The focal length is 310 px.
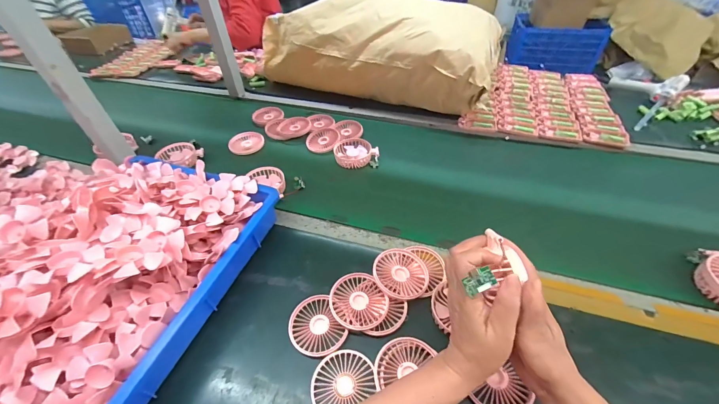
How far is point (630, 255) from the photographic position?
58.7 centimetres

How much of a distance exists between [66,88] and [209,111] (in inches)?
16.53

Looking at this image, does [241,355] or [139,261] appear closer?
[139,261]

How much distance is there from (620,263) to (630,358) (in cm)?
27.2

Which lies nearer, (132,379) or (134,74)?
(132,379)

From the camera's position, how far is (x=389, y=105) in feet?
2.963

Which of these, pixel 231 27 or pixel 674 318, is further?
pixel 231 27

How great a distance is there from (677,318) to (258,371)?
1.928ft

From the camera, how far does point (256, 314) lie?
1.585 feet

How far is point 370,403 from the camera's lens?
1.069 feet

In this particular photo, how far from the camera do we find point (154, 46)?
1.348 m

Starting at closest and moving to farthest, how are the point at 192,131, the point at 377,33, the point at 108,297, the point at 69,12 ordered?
1. the point at 108,297
2. the point at 377,33
3. the point at 192,131
4. the point at 69,12

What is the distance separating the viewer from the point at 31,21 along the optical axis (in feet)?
1.572

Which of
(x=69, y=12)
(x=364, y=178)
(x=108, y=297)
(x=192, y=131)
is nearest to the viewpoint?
(x=108, y=297)

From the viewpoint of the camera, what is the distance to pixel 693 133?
725mm

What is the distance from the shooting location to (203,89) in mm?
1051

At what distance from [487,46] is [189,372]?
929mm

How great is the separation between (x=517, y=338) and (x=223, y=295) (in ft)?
1.365

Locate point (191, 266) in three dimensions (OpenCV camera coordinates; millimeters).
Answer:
(-278, 107, 508)

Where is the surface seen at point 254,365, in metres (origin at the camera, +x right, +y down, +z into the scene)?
(-0.150, 0.233, 0.436)

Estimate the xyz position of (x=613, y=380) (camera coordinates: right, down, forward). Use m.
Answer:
(0.322, 0.227, 0.390)

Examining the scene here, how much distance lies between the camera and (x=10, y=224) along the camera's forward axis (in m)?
0.402

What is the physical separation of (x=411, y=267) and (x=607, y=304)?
0.288 m
